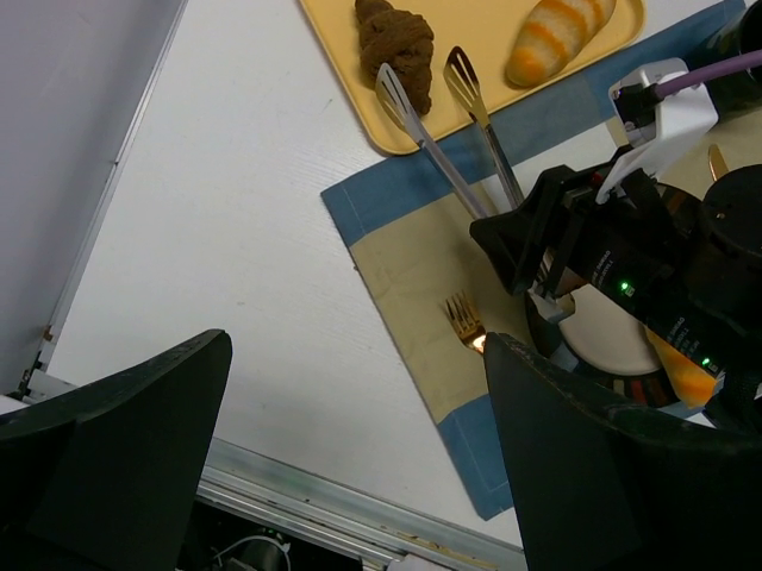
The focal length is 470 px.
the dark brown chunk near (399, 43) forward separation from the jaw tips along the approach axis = 14.0 inches.
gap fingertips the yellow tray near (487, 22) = 17.5 inches.
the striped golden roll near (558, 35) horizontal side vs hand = Right.
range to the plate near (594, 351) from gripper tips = 15.4 inches.
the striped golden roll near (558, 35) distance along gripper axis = 15.0 inches.
